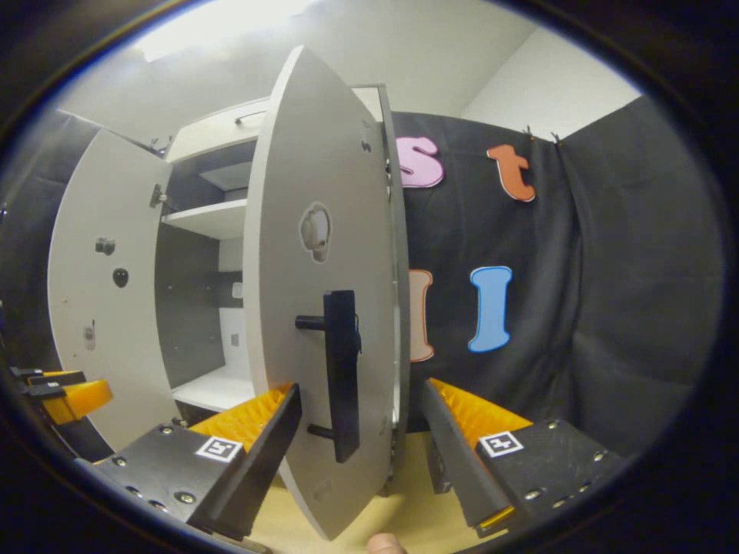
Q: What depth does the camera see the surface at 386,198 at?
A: 0.384 m
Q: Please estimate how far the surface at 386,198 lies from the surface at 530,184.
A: 0.707 m
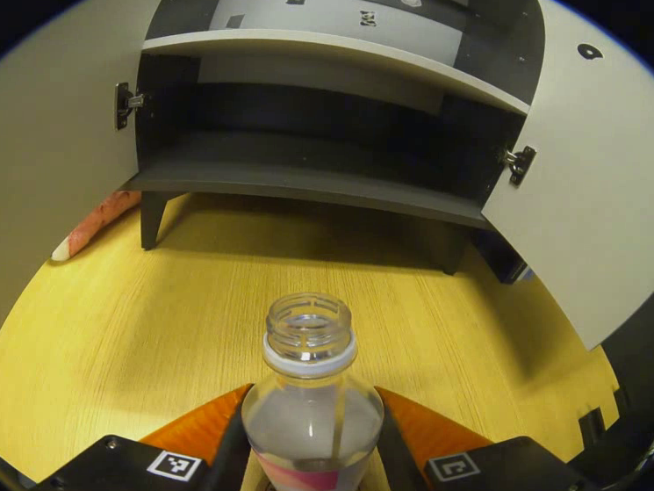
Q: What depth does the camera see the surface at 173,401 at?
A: 0.171 m
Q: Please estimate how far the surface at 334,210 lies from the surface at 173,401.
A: 0.392 m
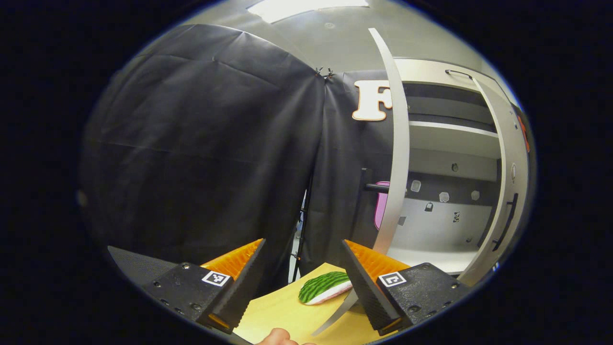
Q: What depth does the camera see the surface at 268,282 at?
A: 0.652 m
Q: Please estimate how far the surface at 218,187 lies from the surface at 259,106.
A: 0.342 m
